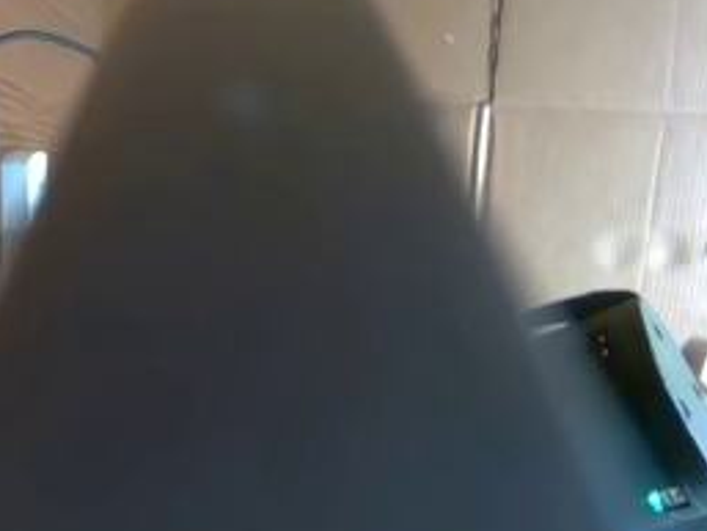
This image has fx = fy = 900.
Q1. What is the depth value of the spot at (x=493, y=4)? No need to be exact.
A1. 105 cm.

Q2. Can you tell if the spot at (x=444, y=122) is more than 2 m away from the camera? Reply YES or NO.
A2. NO.

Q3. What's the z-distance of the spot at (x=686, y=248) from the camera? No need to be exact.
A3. 109 cm.

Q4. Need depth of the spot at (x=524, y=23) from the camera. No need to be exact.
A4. 106 cm.

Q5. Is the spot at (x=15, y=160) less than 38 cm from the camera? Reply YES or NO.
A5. NO.

